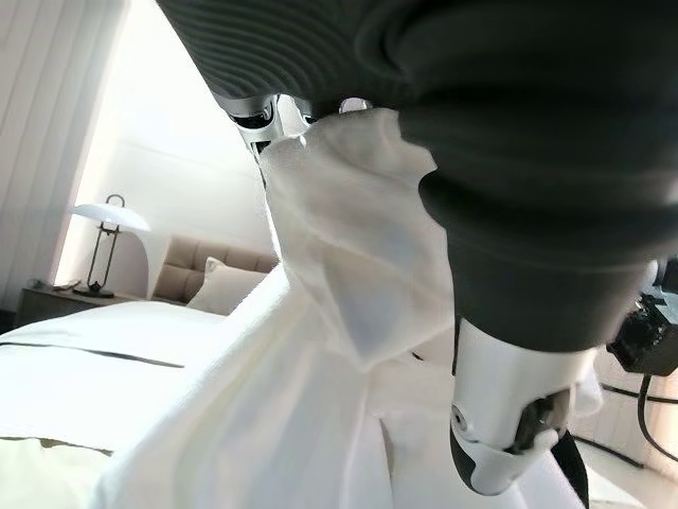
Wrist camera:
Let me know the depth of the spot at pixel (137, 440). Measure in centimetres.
Approx. 13.6 cm
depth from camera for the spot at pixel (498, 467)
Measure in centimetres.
Approx. 8.2 cm
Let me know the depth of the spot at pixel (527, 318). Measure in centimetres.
Approx. 6.2 cm
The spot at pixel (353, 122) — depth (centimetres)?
Approx. 9.1 cm
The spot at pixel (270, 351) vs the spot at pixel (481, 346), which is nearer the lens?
The spot at pixel (481, 346)
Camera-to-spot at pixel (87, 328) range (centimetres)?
Approx. 104.7 cm
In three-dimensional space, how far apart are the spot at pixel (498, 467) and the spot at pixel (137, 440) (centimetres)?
Approx. 13.6 cm
